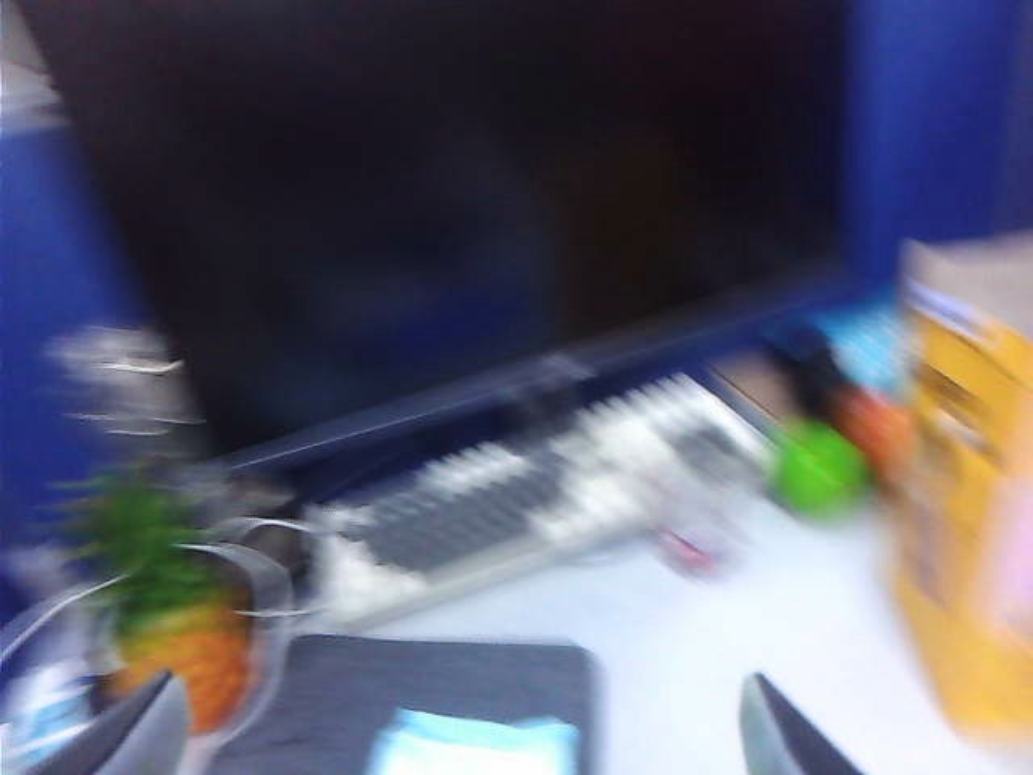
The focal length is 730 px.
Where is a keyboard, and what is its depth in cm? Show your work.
Position in the image: (496, 509)
Edges: (313, 575), (745, 422)
Size in the image = √((745 - 313)² + (575 - 422)²) = 458 px
Actual size ≈ 45.4 cm
Distance = focal length × actual size / size in the image = 730 × 45.4 / 458 = 72.4 cm
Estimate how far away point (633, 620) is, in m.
0.62
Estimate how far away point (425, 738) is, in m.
0.47
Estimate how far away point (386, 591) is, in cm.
64.5
